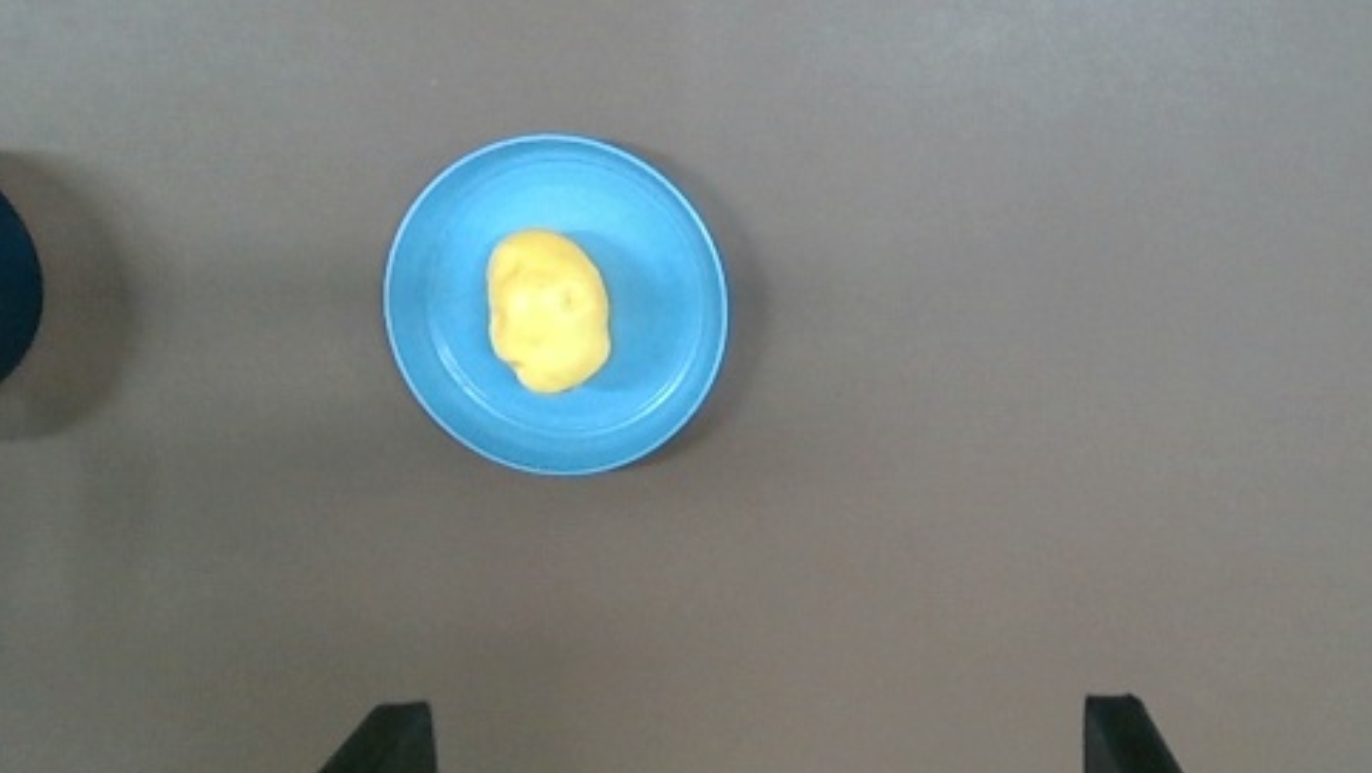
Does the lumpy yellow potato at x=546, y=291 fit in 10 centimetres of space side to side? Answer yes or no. yes
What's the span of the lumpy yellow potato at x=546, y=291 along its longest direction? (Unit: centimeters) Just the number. 9.0
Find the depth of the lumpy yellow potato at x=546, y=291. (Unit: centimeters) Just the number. 59.3
